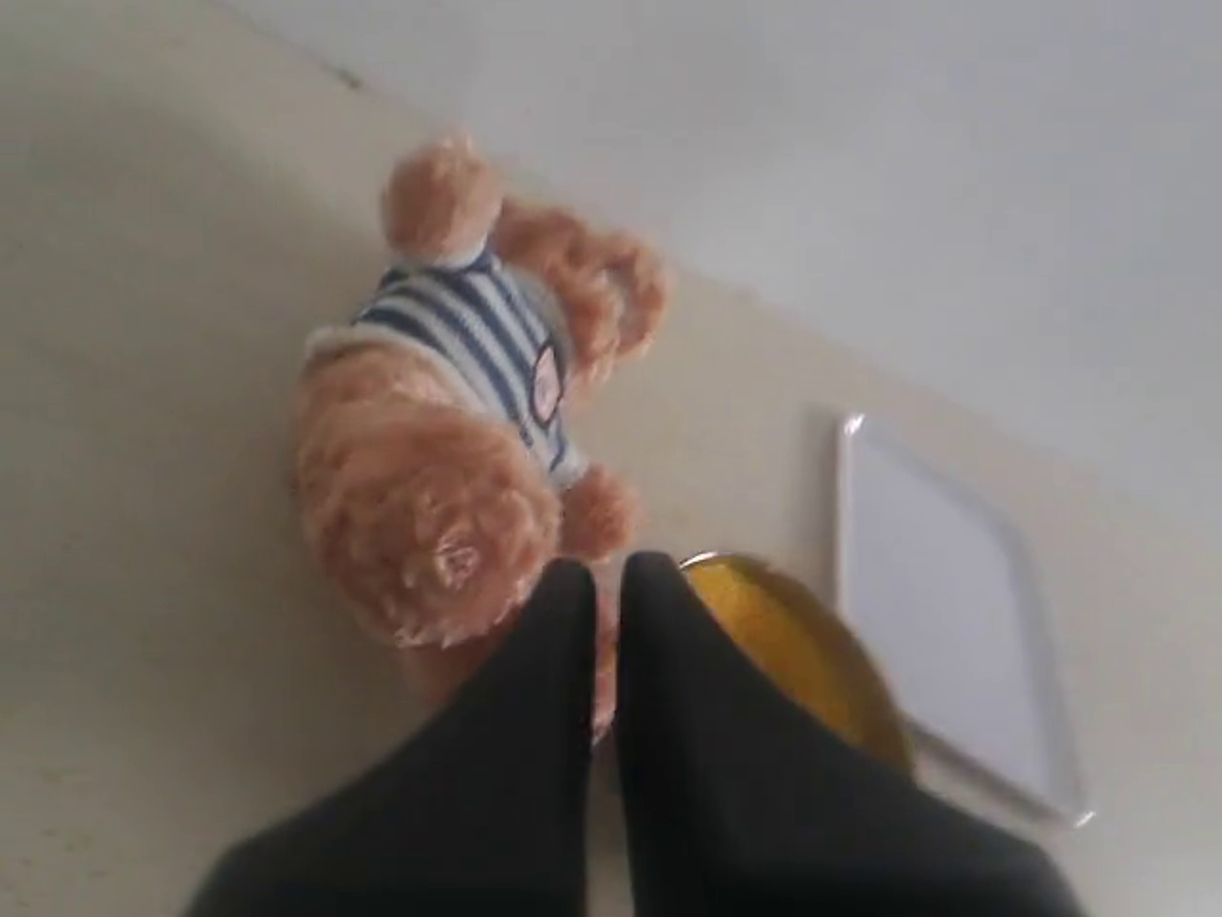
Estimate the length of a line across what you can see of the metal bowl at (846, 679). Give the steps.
Physical size ≈ 12.3 cm
Edge pixels: (708, 553), (912, 757)
Size in pixels = √((912 − 708)² + (757 − 553)²) = 288 px
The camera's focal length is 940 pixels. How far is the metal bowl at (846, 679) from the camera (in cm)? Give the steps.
Depth = focal length × physical size / size in pixels = 940 × 12.3 / 288 = 40.1 cm
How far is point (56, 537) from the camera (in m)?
0.324
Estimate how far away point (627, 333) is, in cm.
45.7
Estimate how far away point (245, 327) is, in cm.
42.7
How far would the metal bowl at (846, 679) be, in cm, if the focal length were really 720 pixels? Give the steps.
Depth = focal length × physical size / size in pixels = 720 × 12.3 / 288 = 30.8 cm
